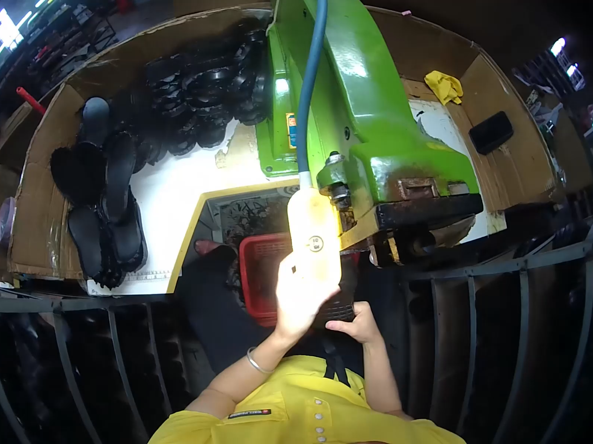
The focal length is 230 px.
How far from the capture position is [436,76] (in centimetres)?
55.4

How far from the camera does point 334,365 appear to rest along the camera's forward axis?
42.1 centimetres

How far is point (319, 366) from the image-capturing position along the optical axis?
402 mm

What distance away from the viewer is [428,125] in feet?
1.82

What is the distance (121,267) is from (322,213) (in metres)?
0.44

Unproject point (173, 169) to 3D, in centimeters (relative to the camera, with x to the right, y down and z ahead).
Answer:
(-28.4, -12.7, 46.6)

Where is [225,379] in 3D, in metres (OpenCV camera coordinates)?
(-0.119, 0.280, 0.318)

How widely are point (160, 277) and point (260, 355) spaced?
0.26m

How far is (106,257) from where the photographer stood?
343mm

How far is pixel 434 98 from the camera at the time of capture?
1.975ft

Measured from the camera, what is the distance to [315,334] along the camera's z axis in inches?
23.22

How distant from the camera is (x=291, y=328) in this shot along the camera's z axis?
0.981 feet

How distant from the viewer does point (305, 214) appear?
15.6cm

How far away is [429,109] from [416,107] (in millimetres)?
63

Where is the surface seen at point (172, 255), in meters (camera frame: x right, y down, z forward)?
(-0.256, 0.068, 0.418)
